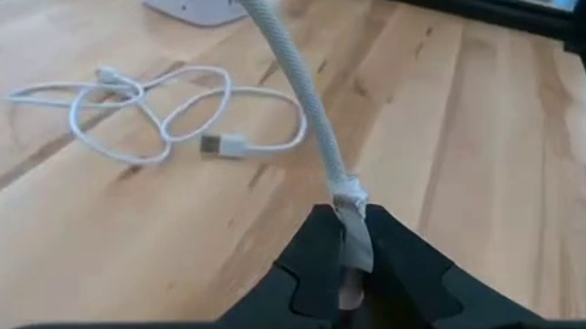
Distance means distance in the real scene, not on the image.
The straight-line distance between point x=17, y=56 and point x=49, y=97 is 7.6 cm.
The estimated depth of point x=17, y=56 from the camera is 38.4 cm.
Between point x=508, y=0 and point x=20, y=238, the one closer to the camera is point x=20, y=238.
